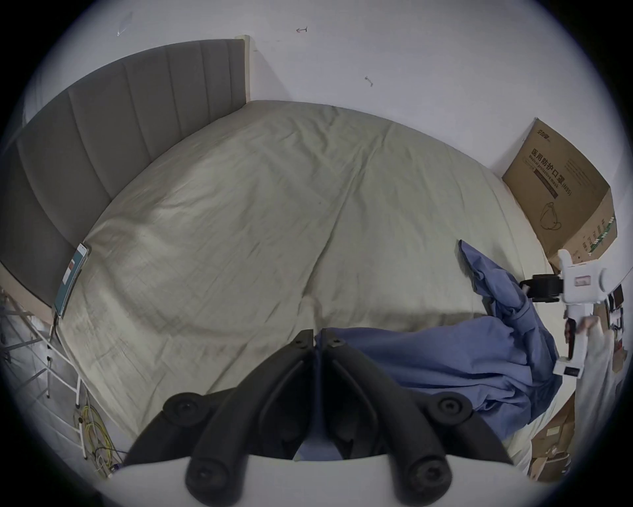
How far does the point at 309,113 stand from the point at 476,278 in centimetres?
74.3

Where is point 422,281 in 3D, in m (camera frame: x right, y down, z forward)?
(0.151, 0.039, 0.239)

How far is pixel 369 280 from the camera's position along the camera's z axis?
0.757ft

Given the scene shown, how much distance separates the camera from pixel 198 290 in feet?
0.643

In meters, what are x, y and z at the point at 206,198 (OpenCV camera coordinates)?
(-0.192, -0.097, 0.284)

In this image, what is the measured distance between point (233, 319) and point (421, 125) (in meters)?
1.045

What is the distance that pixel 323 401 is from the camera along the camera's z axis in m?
0.085

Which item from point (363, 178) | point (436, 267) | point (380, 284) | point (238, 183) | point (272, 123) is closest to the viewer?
point (380, 284)

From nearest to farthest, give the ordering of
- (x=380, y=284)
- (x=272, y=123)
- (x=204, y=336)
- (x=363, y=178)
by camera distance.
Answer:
(x=204, y=336), (x=380, y=284), (x=363, y=178), (x=272, y=123)

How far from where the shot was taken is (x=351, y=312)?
0.205 m

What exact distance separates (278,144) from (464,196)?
0.516 m

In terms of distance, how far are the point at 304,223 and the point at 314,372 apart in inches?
8.30

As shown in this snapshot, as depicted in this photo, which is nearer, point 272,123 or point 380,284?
point 380,284

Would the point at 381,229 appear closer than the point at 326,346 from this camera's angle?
No

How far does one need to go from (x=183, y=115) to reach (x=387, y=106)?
842 millimetres

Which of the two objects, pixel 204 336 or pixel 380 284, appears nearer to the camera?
pixel 204 336

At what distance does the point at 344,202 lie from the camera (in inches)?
12.03

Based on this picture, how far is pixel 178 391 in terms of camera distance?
0.416ft

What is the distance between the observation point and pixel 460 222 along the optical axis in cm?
32.9

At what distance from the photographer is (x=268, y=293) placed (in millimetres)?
207

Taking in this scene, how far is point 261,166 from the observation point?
1.131ft

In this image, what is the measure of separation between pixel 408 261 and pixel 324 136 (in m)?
0.408

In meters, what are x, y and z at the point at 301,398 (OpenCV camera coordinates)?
(-0.007, 0.071, 0.074)
